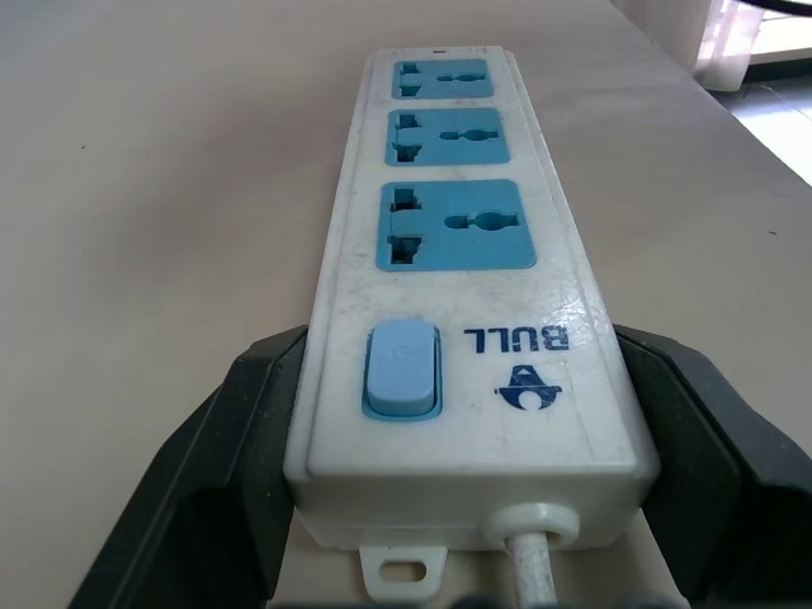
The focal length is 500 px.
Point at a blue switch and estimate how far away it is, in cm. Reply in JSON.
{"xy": [401, 390], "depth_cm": 7.7}
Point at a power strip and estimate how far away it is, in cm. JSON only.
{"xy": [470, 419], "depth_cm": 7.6}
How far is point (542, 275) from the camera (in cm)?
9.8
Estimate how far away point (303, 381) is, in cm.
8.3
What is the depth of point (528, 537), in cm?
7.6
